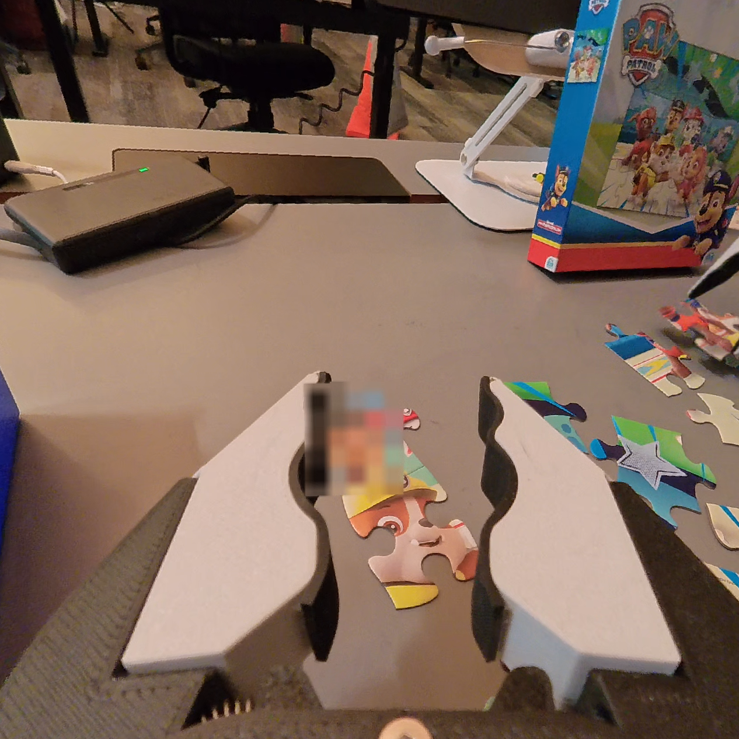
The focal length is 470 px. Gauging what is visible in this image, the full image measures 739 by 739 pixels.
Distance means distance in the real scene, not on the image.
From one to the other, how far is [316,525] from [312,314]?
0.24 metres

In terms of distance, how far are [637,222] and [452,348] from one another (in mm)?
209

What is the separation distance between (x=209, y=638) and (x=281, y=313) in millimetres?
260

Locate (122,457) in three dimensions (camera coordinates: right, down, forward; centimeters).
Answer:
(-10.8, 4.0, 21.5)

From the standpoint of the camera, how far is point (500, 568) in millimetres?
70

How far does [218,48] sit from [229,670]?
84.36 inches

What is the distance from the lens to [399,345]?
298mm

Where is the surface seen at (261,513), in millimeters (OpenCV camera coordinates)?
(-19, 27, 85)

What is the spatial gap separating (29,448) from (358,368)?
0.16m

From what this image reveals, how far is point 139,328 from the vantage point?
11.21 inches

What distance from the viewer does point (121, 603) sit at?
0.227ft

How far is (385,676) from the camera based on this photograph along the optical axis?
151 millimetres

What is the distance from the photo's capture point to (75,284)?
310 millimetres

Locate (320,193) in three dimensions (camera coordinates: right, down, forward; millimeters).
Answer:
(-42, -157, 461)

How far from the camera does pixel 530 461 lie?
0.09 metres

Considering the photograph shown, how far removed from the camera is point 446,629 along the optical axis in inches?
6.51

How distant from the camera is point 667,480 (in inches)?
9.12
